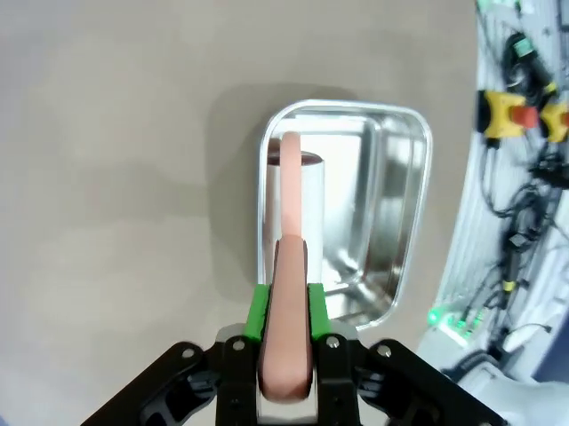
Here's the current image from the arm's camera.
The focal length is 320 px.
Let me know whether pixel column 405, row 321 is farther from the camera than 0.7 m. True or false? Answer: false
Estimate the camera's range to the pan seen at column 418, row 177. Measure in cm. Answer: 23 cm
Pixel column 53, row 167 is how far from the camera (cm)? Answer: 19 cm
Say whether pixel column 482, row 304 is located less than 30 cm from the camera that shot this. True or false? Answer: false
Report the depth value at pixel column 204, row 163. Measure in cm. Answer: 23 cm
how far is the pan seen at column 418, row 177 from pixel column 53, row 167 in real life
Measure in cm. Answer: 27 cm
